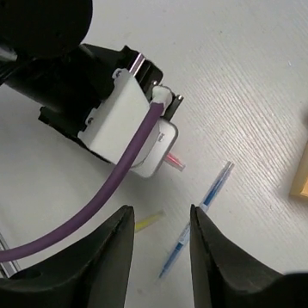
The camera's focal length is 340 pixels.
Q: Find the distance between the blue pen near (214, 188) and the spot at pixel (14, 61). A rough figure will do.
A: about 24 cm
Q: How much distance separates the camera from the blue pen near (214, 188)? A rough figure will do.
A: about 36 cm
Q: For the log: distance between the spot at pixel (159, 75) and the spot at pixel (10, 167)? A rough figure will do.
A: about 24 cm
